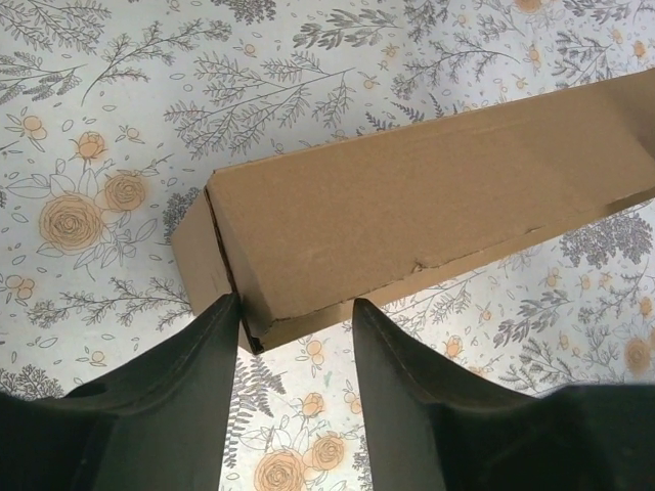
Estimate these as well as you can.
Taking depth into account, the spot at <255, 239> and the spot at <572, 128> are 0.158 metres apart.
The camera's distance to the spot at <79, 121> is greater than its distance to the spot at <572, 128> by 0.091 metres.
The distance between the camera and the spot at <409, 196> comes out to 0.165 metres.
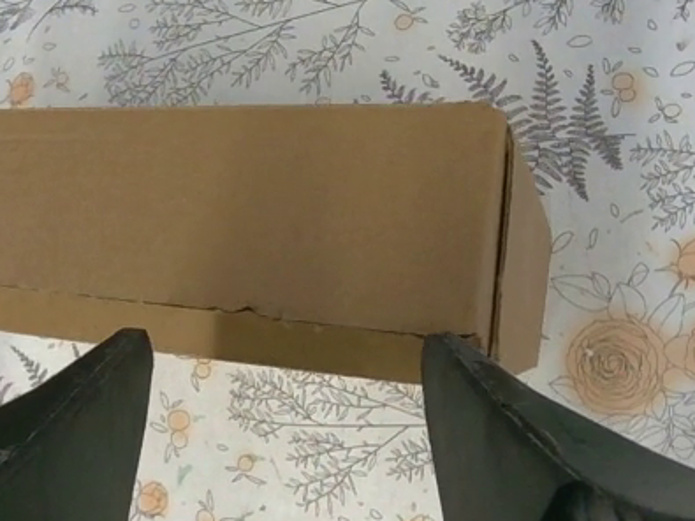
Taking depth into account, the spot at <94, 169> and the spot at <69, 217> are 0.016 metres apart.
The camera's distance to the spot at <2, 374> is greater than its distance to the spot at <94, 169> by 0.224 metres.
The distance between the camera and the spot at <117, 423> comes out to 0.126 metres.
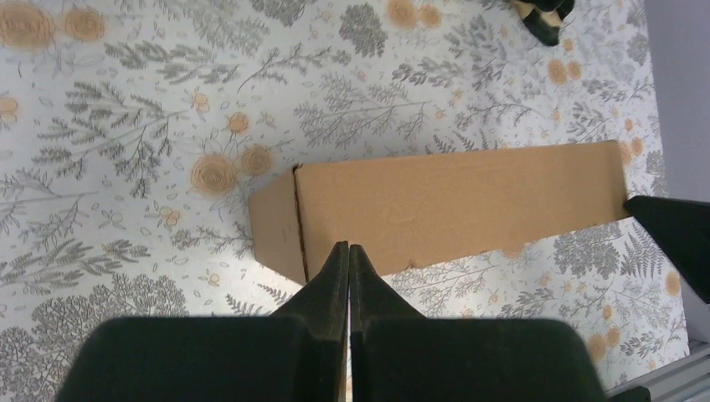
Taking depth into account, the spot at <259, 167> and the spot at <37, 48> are 0.195 metres apart.
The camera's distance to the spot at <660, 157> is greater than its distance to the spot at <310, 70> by 0.238 metres.
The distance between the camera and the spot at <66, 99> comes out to 0.289 metres.
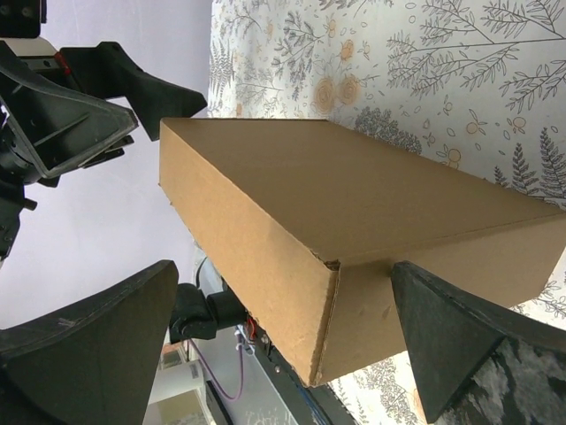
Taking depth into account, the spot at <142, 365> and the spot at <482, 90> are 0.271 metres apart.
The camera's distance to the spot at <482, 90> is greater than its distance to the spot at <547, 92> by 0.036 metres.
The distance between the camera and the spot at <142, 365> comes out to 0.113 metres.
